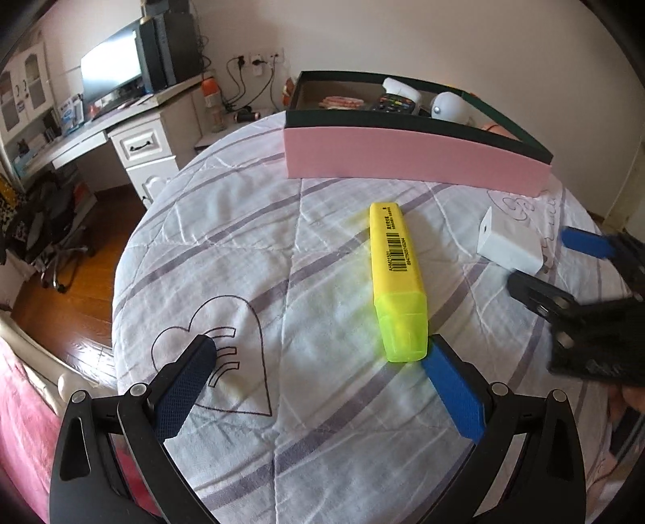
Operator: Please tell me the depth of the yellow highlighter at 397,278 as seen from the camera. A rough figure will do.
Robot: 11cm.
Operator: Depth of the quilted bed cover at 250,250 from the viewer? A rough figure will do.
Robot: 15cm.
Operator: The point at 347,111 is how far from the camera? A rough figure will do.
Robot: 15cm.
Operator: Which is closer to the camera if you compare the point at 237,440 and the point at 307,63?
Robot: The point at 237,440.
Operator: Is the point at 282,267 farther from the camera than the point at 444,175, or is it the other way around?
Robot: The point at 444,175.
Operator: The point at 307,63 and the point at 467,129: distance? A rough figure will do.
Robot: 115cm.
Operator: please estimate depth for the point at 467,129
A rough figure will do.
Robot: 15cm.
